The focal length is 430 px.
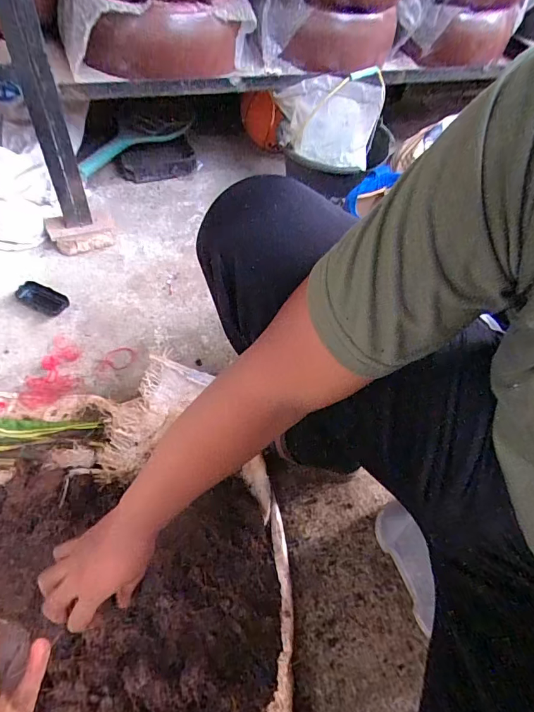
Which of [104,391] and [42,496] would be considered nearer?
[42,496]

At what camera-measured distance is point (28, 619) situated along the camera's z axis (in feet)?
1.799

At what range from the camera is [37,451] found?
702mm

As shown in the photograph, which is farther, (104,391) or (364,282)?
(104,391)

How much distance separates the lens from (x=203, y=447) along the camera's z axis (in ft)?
1.298

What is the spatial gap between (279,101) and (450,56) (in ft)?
1.482

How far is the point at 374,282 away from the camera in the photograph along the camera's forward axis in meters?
0.290

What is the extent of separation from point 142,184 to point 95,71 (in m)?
0.340

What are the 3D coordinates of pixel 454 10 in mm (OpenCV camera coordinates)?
(412, -759, 936)

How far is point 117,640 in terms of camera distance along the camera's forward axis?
0.530 meters

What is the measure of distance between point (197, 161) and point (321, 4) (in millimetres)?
460

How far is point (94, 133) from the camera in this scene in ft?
3.436

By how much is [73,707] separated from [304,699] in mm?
287

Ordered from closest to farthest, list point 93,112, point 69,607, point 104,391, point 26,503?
point 69,607 → point 26,503 → point 104,391 → point 93,112

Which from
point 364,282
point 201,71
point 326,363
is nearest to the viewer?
point 364,282

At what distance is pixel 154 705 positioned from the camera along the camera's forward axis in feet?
1.710

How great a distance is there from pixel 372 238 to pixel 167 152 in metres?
1.058

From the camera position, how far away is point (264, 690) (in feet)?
1.833

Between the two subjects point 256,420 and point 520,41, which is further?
point 520,41

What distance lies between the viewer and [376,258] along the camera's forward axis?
0.288 m

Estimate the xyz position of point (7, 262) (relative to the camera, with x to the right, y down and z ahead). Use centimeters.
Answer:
(-56.8, -20.4, 93.4)

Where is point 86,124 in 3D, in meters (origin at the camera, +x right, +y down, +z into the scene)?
(-0.425, -0.546, 1.003)

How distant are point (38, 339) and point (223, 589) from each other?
577 millimetres
